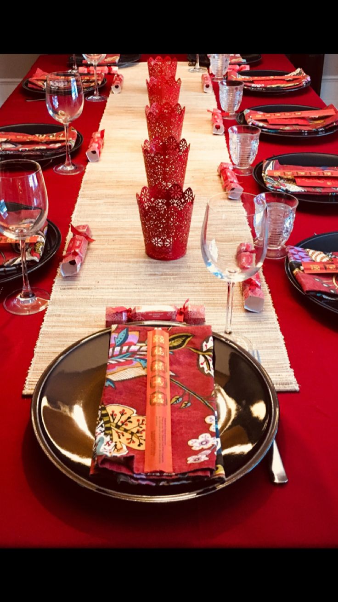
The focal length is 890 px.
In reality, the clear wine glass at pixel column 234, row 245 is 0.08 m wide.
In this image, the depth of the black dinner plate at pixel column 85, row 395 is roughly 1.03 m.
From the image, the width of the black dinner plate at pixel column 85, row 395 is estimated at 0.28 m.
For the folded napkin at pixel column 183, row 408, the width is 0.13 m.
